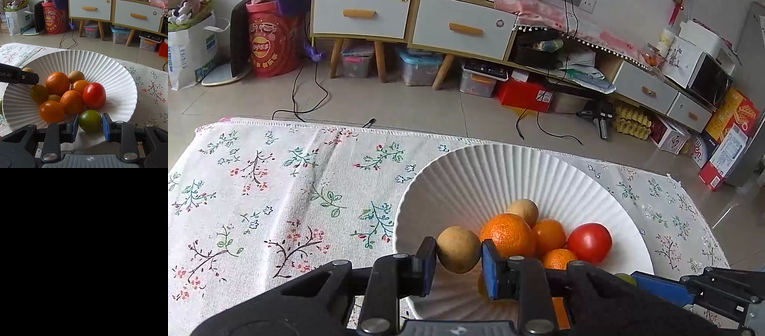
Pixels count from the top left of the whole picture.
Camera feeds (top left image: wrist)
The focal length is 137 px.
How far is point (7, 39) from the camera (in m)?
1.31
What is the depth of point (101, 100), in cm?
18.5
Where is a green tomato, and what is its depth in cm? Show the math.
Position in the image: (90, 120)
Opposite edges: (89, 133), (90, 109)
Size in pixels = sqrt((90 - 89)^2 + (133 - 109)^2) = 24 px
Physical size ≈ 2.4 cm
Distance from the camera = focal length * physical size / size in pixels = 137 * 2.4 / 24 = 13.7 cm
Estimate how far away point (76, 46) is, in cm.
108.1
